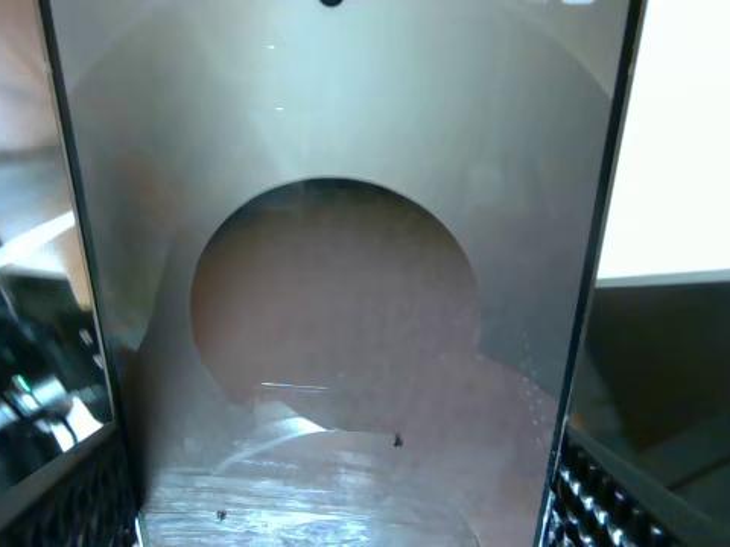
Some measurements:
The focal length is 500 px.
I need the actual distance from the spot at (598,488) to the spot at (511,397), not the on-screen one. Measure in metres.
0.018
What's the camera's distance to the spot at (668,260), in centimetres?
60.3
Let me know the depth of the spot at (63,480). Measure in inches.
2.7
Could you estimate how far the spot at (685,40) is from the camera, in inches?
18.6
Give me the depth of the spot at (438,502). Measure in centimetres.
8.8
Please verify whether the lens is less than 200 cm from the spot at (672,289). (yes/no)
Yes.
